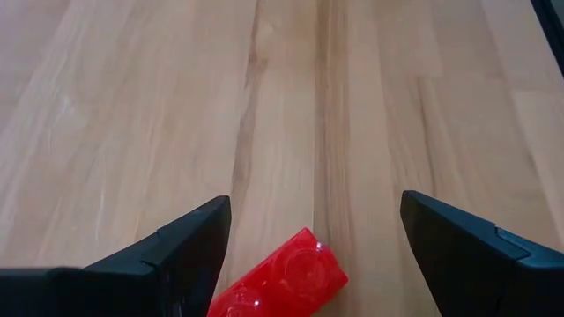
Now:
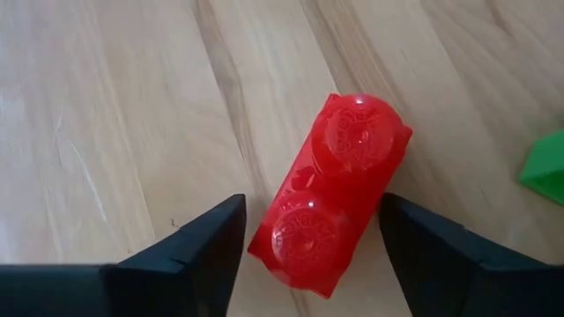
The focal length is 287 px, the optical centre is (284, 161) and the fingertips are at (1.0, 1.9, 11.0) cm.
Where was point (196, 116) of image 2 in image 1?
[205, 190]
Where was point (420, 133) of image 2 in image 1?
[358, 280]
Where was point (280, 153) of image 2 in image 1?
[252, 250]
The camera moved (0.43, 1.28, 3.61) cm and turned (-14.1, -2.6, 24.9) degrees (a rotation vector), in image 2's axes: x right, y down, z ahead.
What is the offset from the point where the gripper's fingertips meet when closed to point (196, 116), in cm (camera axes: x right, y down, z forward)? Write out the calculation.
In image 1: (205, 190)
Lens distortion: small
With the camera's turn undone = (205, 190) rotated by (14.1, 2.6, -24.9) degrees = (223, 149)
Shift in y = 149 - 116 = 33 px
Pixels from centre = 149 - 161 = -12 px
Depth = (focal length · move down - pixels from centre · move ahead) / shift = (287 · 1.28 - (-12) · 3.61) / 33 = (367.36 - (-43.32)) / 33 = 410.68 / 33 = 12.4 cm
Right of the camera = (x - centre x) · depth / focal length = (196 - 284) · 12.4 / 287 = -3.8 cm
Down from the camera = (y - centre y) · depth / focal length = (116 - 161) · 12.4 / 287 = -1.9 cm
From the fingertips = (right, down, depth) - fingertips = (-3.8, -1.9, 12.4) - (1.0, 1.9, 11.0) = (-4.8, -3.8, 1.4) cm
Between the fingers? no
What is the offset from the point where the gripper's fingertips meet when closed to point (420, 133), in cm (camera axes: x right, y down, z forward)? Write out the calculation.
In image 1: (358, 280)
Lens distortion: small
With the camera's turn undone = (358, 280) rotated by (14.1, 2.6, -24.9) degrees = (395, 164)
Shift in y = 164 - 133 = 31 px
Pixels from centre = 164 - 161 = 3 px
Depth = (focal length · move down - pixels from centre · move ahead) / shift = (287 · 1.28 - 3 · 3.61) / 31 = (367.36 - 10.83) / 31 = 356.53 / 31 = 11.5 cm
Right of the camera = (x - centre x) · depth / focal length = (420 - 284) · 11.5 / 287 = 5.4 cm
Down from the camera = (y - centre y) · depth / focal length = (133 - 161) · 11.5 / 287 = -1.1 cm
From the fingertips = (right, down, depth) - fingertips = (5.4, -1.1, 11.5) - (1.0, 1.9, 11.0) = (4.4, -3.0, 0.5) cm
Between the fingers? no
